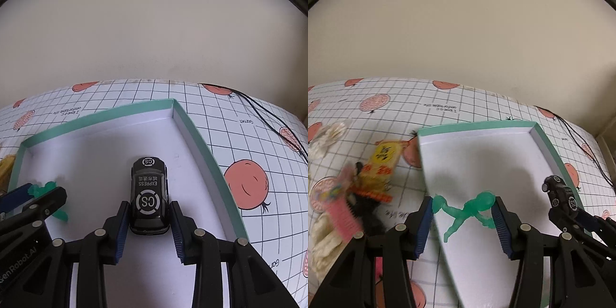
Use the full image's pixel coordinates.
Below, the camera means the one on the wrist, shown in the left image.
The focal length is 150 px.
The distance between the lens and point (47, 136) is 0.161 m.
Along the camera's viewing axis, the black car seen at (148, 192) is 0.107 m out.
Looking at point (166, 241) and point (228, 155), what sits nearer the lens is point (166, 241).
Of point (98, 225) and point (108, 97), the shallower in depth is point (98, 225).
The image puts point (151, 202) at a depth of 0.102 m.
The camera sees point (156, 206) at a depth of 0.101 m.
